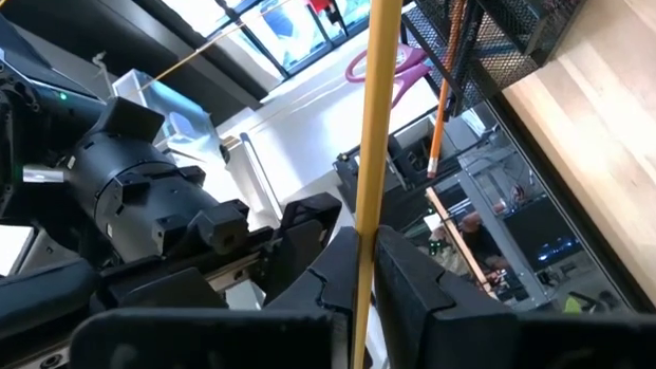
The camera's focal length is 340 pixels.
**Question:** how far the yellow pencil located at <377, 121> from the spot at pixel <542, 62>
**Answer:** 30.6 centimetres.

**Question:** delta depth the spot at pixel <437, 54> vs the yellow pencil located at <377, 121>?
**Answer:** 23.9 centimetres.

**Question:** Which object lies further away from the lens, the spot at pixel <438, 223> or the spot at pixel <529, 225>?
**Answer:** The spot at pixel <438, 223>.

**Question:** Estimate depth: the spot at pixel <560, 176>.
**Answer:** 41.8 centimetres.

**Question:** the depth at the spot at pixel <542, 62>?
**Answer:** 31.0 centimetres.

